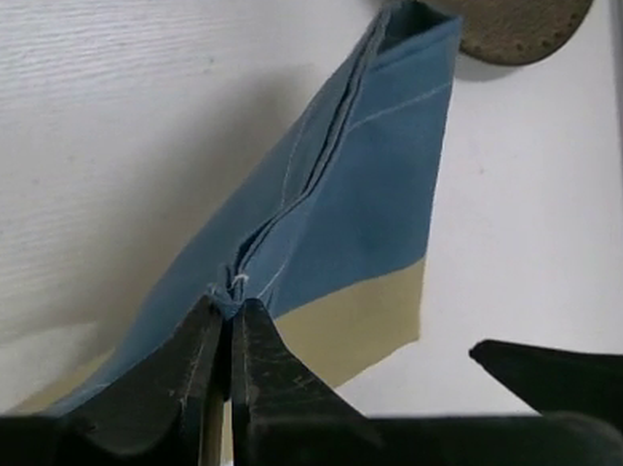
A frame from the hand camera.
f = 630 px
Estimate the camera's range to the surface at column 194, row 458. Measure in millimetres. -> 86
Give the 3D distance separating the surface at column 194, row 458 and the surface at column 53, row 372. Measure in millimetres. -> 243
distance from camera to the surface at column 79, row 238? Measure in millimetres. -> 301
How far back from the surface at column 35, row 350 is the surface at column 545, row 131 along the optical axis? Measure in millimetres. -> 214
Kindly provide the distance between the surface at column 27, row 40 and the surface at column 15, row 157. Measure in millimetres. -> 55
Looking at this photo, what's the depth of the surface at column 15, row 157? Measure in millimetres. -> 281
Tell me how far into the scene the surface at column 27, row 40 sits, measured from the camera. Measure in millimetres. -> 282
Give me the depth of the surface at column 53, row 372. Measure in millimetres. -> 299
